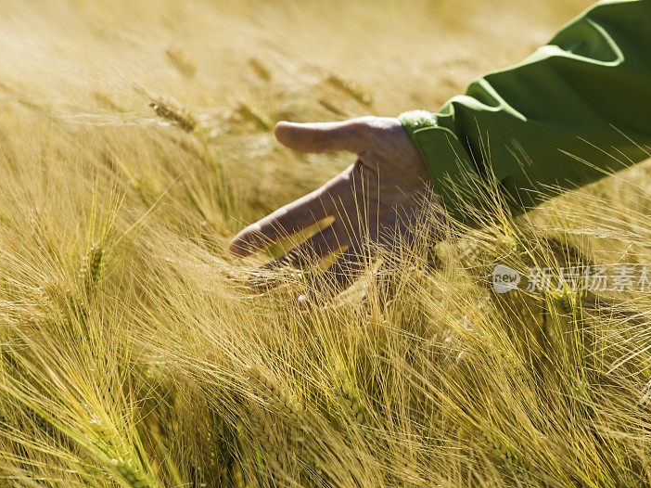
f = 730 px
<question>i need the depth for the green jacket cuff at pixel (446, 164)
(Unit: centimetres) Format: JSON</question>
<answer>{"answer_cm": 57.4}</answer>
